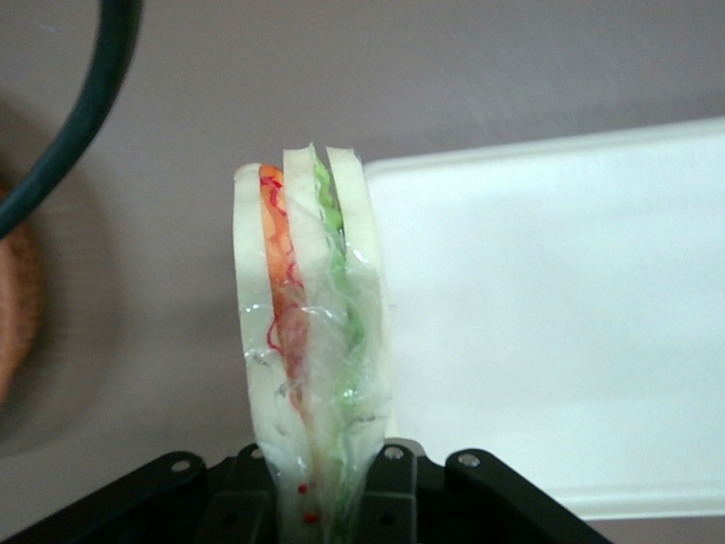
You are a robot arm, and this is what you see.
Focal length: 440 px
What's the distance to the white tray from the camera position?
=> 11.8 inches
